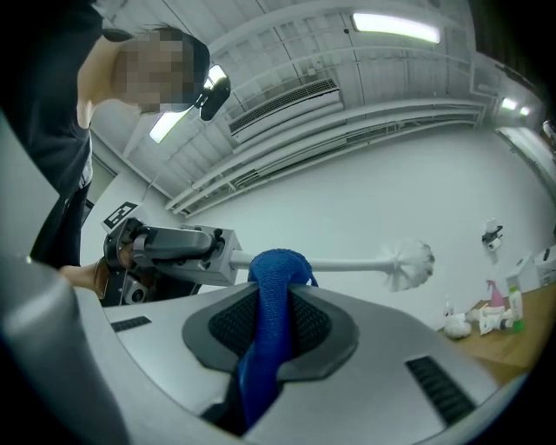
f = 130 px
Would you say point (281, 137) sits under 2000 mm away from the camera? yes
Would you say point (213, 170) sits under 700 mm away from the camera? no
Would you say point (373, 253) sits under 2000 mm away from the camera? yes
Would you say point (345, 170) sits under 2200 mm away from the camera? yes
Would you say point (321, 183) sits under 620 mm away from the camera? no
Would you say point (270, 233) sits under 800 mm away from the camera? no
